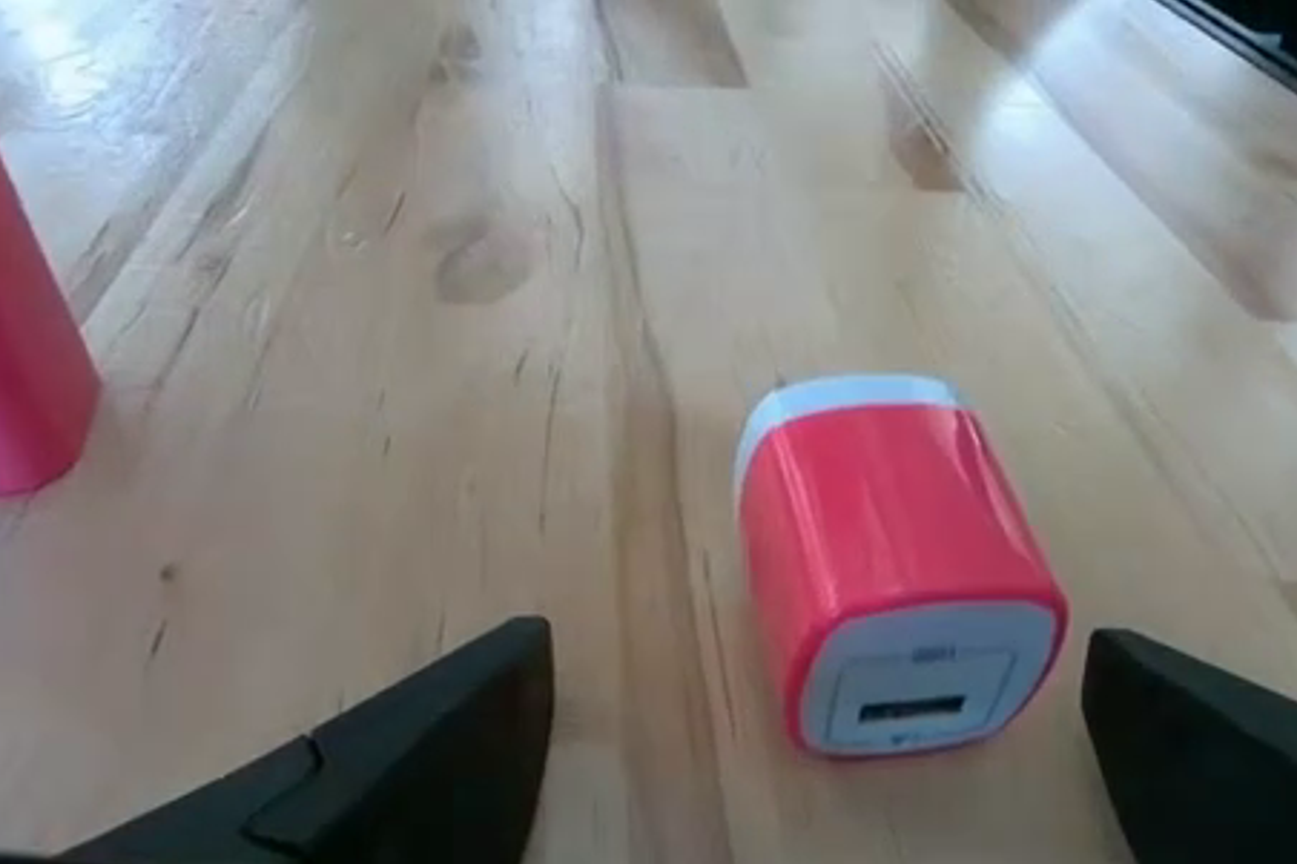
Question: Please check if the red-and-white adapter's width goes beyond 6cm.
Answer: No.

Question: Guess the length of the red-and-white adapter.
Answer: 4.3cm.

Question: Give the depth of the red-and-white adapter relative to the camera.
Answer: 8.5cm.

